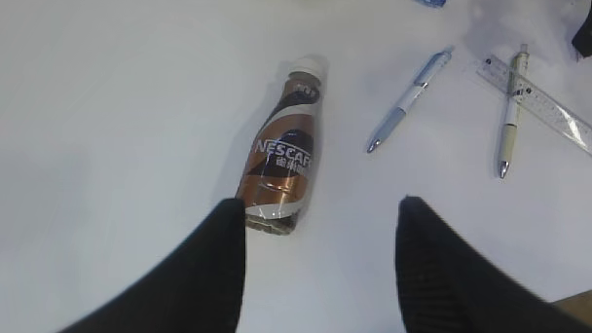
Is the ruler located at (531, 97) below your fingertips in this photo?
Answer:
no
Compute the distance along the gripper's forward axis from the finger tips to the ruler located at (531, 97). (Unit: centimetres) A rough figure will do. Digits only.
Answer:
36
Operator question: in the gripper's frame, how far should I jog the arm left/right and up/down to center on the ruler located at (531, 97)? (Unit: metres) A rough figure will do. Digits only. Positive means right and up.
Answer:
(+0.22, -0.10)
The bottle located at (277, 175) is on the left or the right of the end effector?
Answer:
left
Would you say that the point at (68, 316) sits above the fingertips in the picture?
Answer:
no
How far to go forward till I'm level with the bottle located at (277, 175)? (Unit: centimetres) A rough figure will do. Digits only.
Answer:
25
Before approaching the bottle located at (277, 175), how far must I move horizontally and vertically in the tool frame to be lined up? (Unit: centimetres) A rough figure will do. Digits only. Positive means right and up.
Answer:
(-3, -13)
